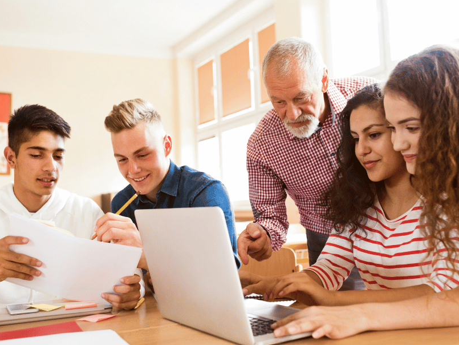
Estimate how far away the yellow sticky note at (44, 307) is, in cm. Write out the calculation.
Endpoints: (28, 305), (64, 307)
Physical span ≈ 9.2 cm
Apparent span = √((64 - 28)² + (307 - 305)²) = 36 px
Focal length ≈ 460 px
Depth = focal length · physical span / apparent span = 460 · 9.2 / 36 = 117.6 cm
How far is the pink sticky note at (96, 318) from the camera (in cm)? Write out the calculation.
Endpoints: (78, 320), (116, 314)
Physical span ≈ 9.0 cm
Apparent span = √((116 - 78)² + (320 - 314)²) = 38 px
Depth = focal length · physical span / apparent span = 460 · 9.0 / 38 = 108.9 cm
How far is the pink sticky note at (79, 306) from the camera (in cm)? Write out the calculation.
Endpoints: (64, 307), (97, 303)
Physical span ≈ 8.5 cm
Apparent span = √((97 - 64)² + (307 - 303)²) = 33 px
Depth = focal length · physical span / apparent span = 460 · 8.5 / 33 = 118.5 cm
